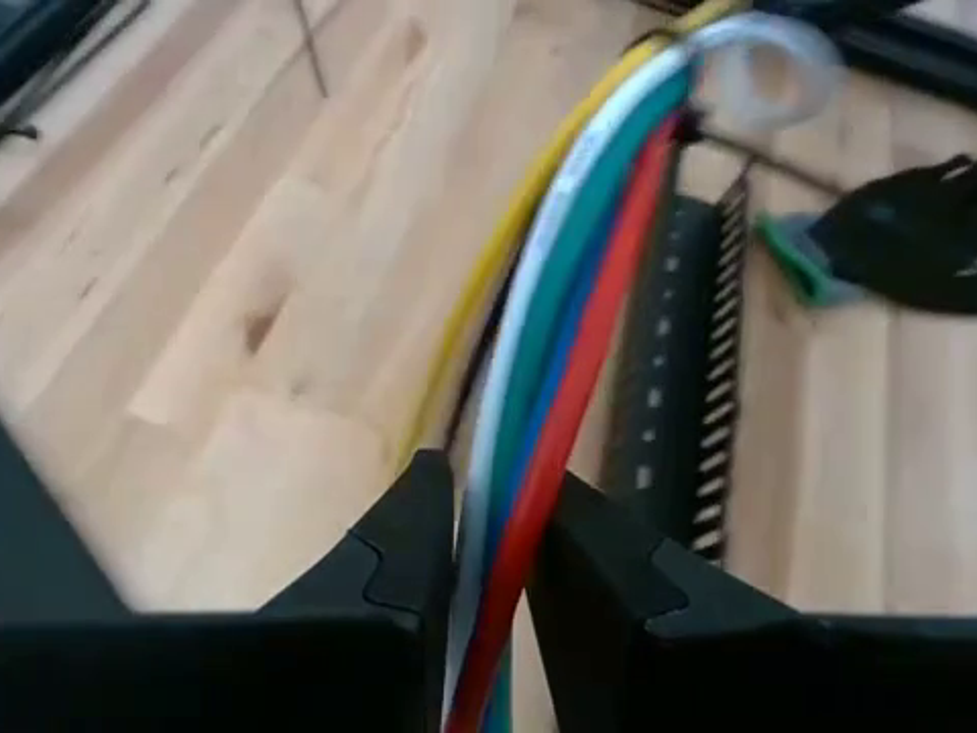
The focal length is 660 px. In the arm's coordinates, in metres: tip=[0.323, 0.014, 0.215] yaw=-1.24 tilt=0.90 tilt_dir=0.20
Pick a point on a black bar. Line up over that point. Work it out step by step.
Black bar: pixel (23, 571)
Spot straight below the gripper: (493, 487)
Offset right in the image ≈ -0.159 m
Offset up in the image ≈ 0.033 m (measured parallel to the ground, though from here the point appears below the landing spot)
Image right, in the arm's axes = (cos(yaw), sin(yaw)) = (cos(-1.24), sin(-1.24)) = (0.325, -0.946)
Image up, in the arm's axes = (-sin(yaw), cos(yaw)) = (0.946, 0.325)
Move = offset right × image right + offset up × image up = -0.159 × (0.325, -0.946) + 0.033 × (0.946, 0.325) = (-0.020, 0.161) m
Target = tip + move = (0.323, 0.014) + (-0.020, 0.161) = (0.303, 0.175) m
Length of the move = √((-0.020)² + 0.161²) = 0.162 m
Lined up before the move (within 0.02 m)? 0.162 ≥ 0.02, so no
